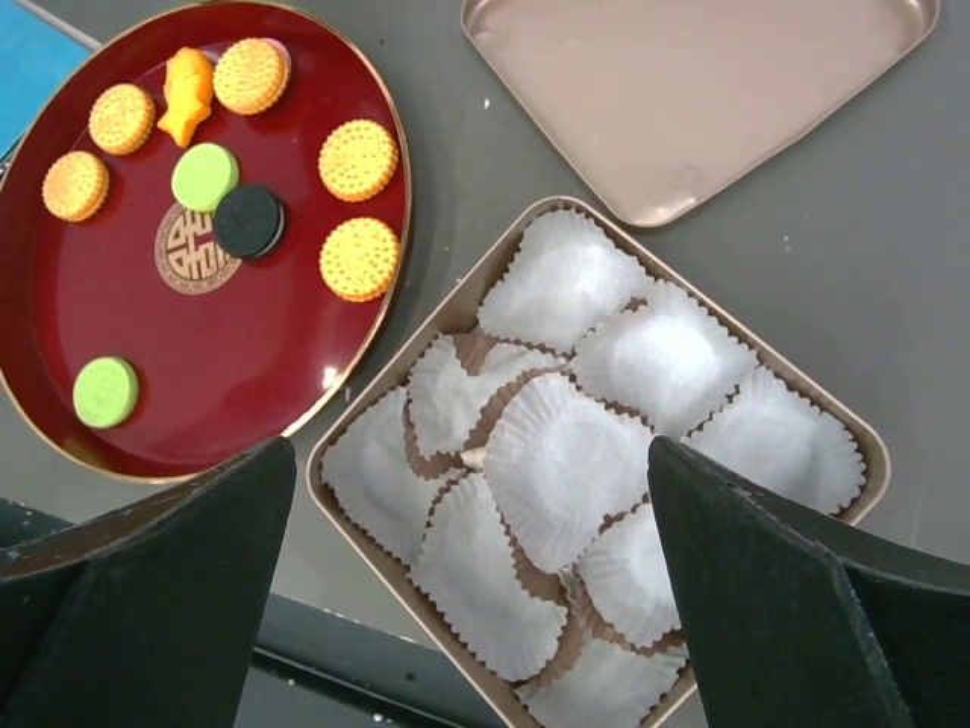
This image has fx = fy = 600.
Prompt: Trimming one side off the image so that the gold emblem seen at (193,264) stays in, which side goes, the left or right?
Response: right

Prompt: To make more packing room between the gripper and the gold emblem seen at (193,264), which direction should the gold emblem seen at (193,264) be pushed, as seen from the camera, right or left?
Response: left

